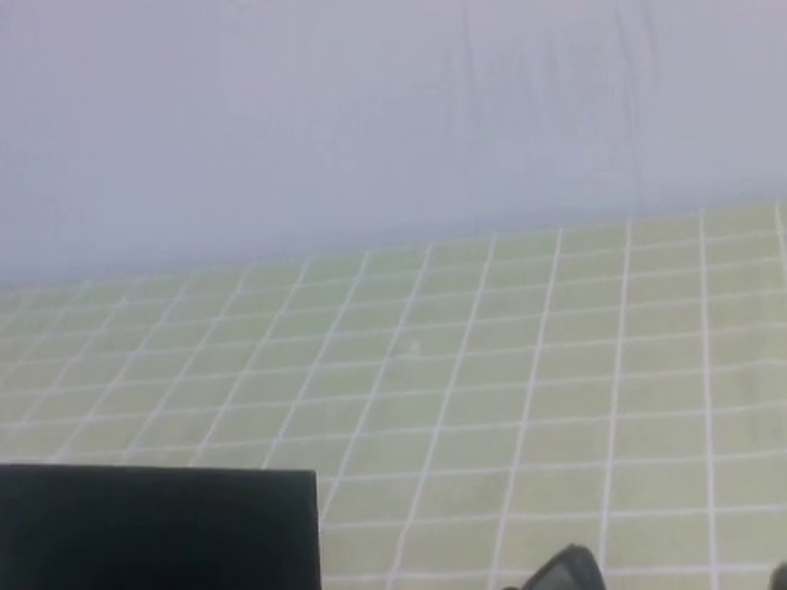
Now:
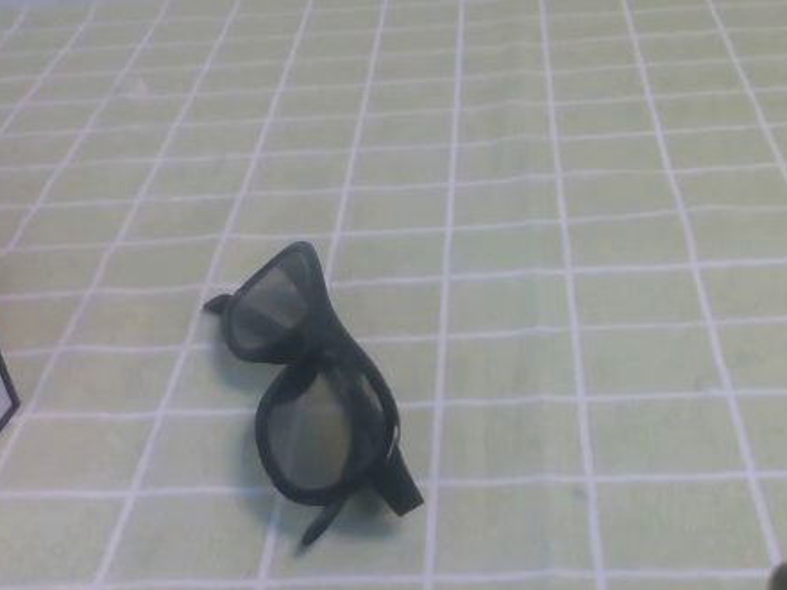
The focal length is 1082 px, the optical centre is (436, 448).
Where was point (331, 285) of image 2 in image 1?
[607, 574]
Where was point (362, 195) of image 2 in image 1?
[625, 470]
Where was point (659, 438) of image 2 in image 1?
out of view
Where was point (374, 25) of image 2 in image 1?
[621, 273]
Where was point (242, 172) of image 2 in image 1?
[513, 442]
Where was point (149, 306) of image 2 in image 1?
out of view
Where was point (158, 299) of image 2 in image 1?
[451, 584]
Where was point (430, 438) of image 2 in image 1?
out of view
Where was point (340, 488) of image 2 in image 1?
out of view
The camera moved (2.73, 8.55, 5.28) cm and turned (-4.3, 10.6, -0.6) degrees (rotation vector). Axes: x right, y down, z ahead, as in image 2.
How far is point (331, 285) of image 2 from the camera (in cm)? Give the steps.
Same point in image 1: (607, 574)
Lens distortion: small
Corrected for the turn = (607, 574) rotated by (4.3, -10.6, 0.6) degrees = (404, 492)
Shift in y = 492 - 285 = 207 px
Pixels from centre = 492 - 448 = 44 px
Depth = (focal length * move down - pixels from centre * move ahead) / shift = (1082 * 8.55 - 44 * 5.28) / 207 = (9251.1 - 232.32) / 207 = 9018.78 / 207 = 43.6 cm
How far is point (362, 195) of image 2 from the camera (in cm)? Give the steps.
Same point in image 1: (625, 470)
Lens distortion: small
Corrected for the turn = (625, 470) rotated by (4.3, -10.6, 0.6) degrees = (423, 390)
Shift in y = 390 - 195 = 195 px
Pixels from centre = 390 - 448 = -58 px
Depth = (focal length * move down - pixels from centre * move ahead) / shift = (1082 * 8.55 - (-58) * 5.28) / 195 = (9251.1 - (-306.24)) / 195 = 9557.34 / 195 = 49.0 cm
